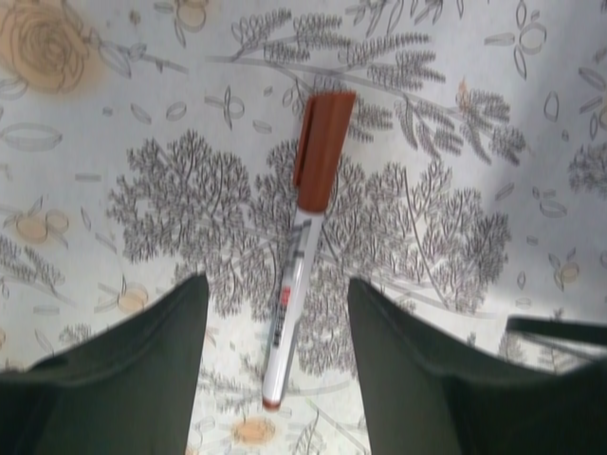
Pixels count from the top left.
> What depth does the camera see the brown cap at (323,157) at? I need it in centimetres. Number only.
13.4
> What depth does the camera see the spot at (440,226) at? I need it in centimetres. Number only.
15.8
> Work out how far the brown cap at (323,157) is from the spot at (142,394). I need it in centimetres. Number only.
8.8
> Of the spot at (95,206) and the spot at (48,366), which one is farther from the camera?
spot at (95,206)
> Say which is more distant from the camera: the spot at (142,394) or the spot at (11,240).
spot at (11,240)
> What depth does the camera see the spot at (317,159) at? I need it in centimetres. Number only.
13.5
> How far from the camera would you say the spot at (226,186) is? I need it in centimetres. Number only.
14.7
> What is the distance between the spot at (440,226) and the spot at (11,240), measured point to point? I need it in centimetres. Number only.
16.6
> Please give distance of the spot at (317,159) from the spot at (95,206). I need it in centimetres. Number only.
8.4
